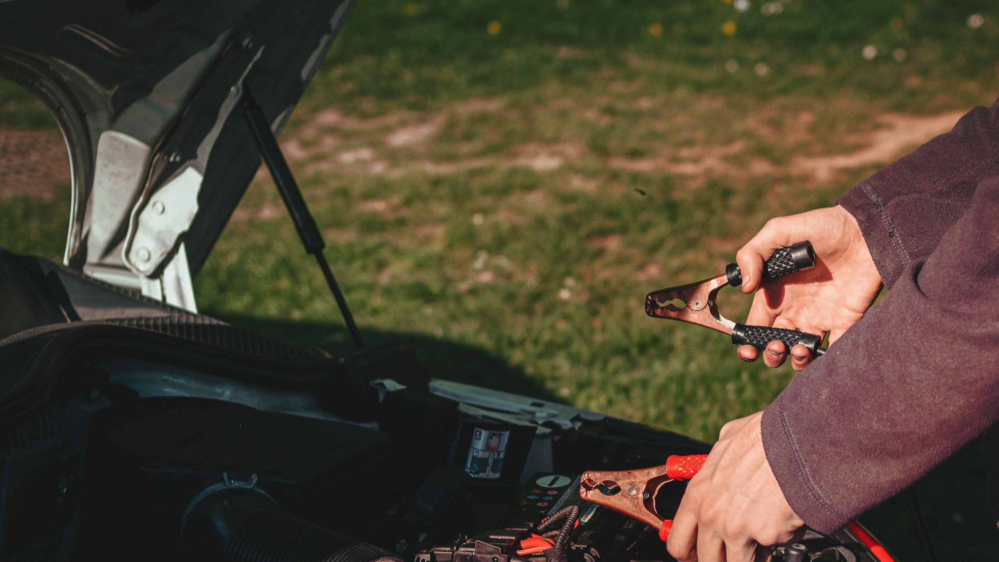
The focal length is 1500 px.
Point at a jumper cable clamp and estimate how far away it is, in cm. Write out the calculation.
Location: (732, 276)
Edge pixels: (643, 309), (817, 261)
Apparent size = sqrt((817 - 643)^2 + (309 - 261)^2) = 180 px
True size ≈ 17.8 cm
Depth = focal length * true size / apparent size = 1500 * 17.8 / 180 = 148.3 cm
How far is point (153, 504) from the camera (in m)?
1.449
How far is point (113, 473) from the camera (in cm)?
144.0
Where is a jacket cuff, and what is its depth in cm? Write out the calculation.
Location: (794, 470)
Edge pixels: (766, 408), (825, 533)
Apparent size = sqrt((825 - 766)^2 + (533 - 408)^2) = 138 px
True size ≈ 10.4 cm
Depth = focal length * true size / apparent size = 1500 * 10.4 / 138 = 113.0 cm
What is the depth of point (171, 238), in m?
1.917
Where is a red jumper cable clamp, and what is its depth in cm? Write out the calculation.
Location: (638, 489)
Edge pixels: (584, 499), (699, 470)
Apparent size = sqrt((699 - 584)^2 + (499 - 470)^2) = 119 px
True size ≈ 11.5 cm
Depth = focal length * true size / apparent size = 1500 * 11.5 / 119 = 145.0 cm
